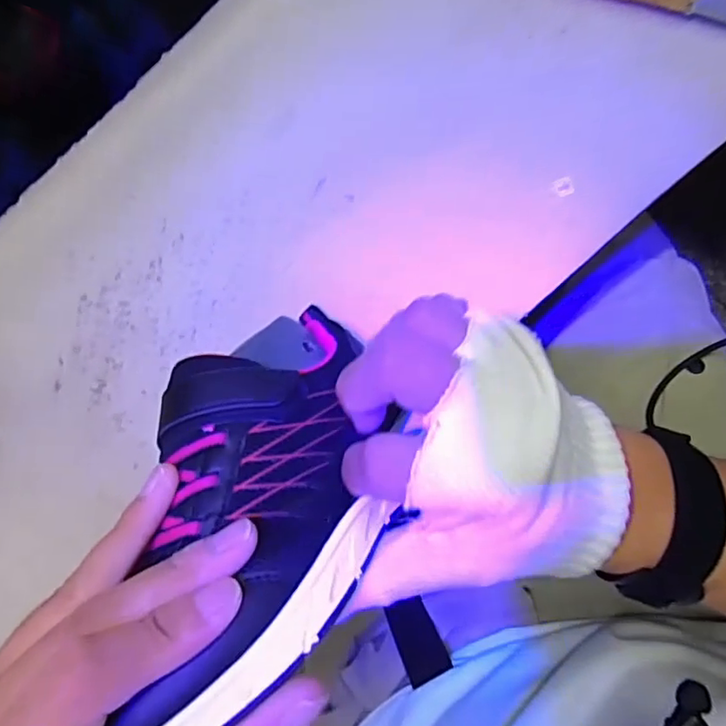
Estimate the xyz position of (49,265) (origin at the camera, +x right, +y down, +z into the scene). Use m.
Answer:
(-0.196, -0.061, 0.354)

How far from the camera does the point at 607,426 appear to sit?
0.849 feet

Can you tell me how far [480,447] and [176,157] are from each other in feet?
0.849

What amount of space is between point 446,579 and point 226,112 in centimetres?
28.0

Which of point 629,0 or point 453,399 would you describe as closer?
point 453,399

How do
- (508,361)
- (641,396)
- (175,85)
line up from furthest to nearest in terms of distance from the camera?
(641,396) → (175,85) → (508,361)

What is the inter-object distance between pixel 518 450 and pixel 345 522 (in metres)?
0.071

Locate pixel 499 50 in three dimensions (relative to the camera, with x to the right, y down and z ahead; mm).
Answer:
(78, -178, 316)

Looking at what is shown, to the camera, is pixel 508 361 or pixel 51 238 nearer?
pixel 508 361

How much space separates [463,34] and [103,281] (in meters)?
0.260

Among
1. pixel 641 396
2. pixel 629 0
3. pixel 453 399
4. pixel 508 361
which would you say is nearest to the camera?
pixel 453 399

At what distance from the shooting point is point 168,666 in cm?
17.2

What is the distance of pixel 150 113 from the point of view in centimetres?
34.3

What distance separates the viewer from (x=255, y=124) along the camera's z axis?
1.091 feet

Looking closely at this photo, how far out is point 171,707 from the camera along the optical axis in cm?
17.7

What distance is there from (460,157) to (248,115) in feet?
0.420

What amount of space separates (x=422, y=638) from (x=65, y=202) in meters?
0.377

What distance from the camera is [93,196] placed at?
0.351 metres

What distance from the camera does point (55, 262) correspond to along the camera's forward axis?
35.4 cm

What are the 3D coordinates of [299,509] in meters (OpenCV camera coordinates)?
(-0.024, 0.055, 0.223)

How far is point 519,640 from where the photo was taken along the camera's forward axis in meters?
0.396

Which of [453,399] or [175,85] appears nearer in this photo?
[453,399]

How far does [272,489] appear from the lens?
0.226 metres
